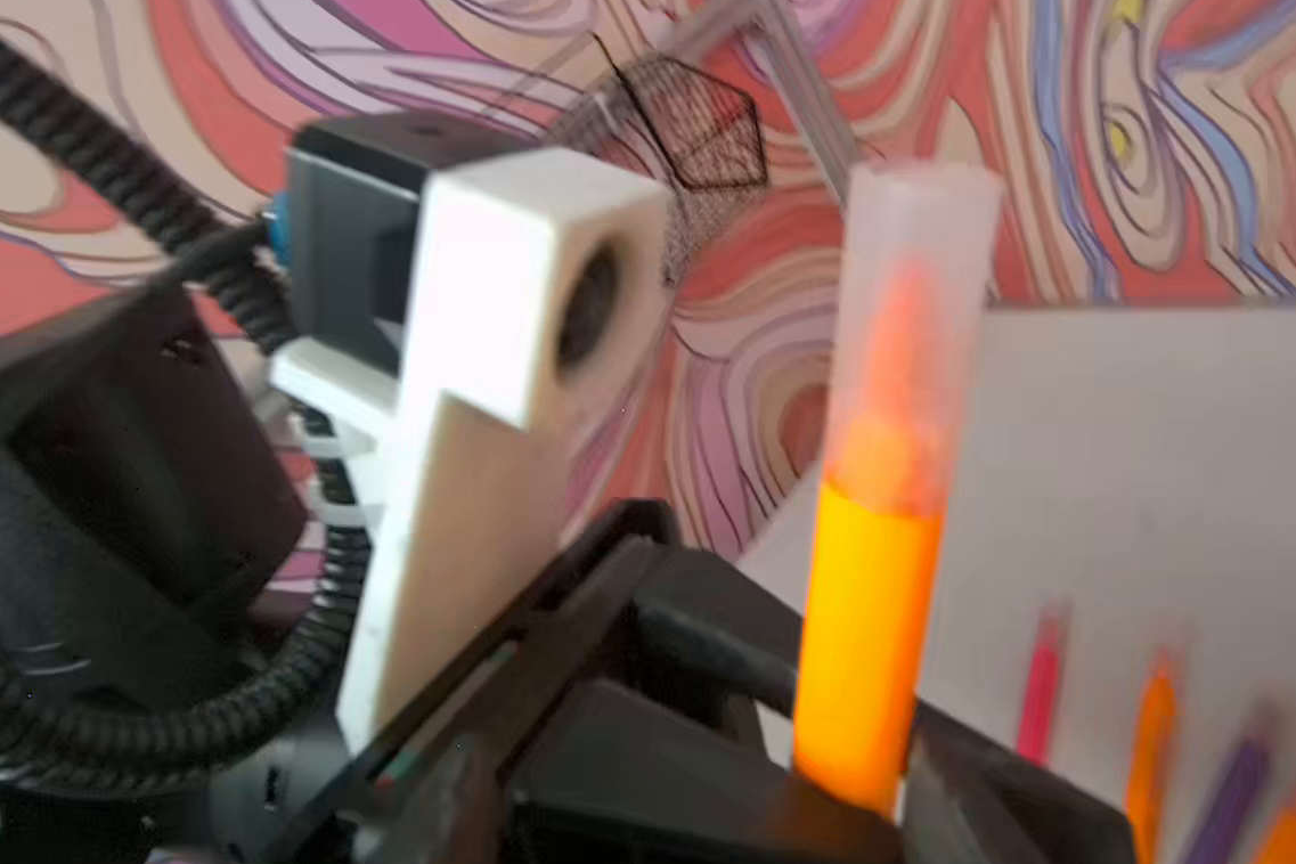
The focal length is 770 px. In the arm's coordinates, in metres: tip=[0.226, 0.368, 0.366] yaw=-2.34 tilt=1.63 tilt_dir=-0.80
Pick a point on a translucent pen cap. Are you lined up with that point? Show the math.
Translucent pen cap: at (915, 386)
Going straight down, the gripper lands at: (730, 840)
Error right in the image ≈ 0.047 m
Error up in the image ≈ 0.009 m
Image right, in the arm's axes = (cos(yaw), sin(yaw)) = (cos(-2.34), sin(-2.34)) = (-0.696, -0.718)
Image up, in the arm's axes = (-sin(yaw), cos(yaw)) = (0.718, -0.696)
Move = error right × image right + error up × image up = 0.047 × (-0.696, -0.718) + 0.009 × (0.718, -0.696) = (-0.026, -0.040) m
New position = tip + move = (0.226, 0.368) + (-0.026, -0.040) = (0.200, 0.328) m
Distance to move = √((-0.026)² + (-0.040)²) = 0.048 m
Lined up (within 0.02 m)? 0.048 ≥ 0.02, so no
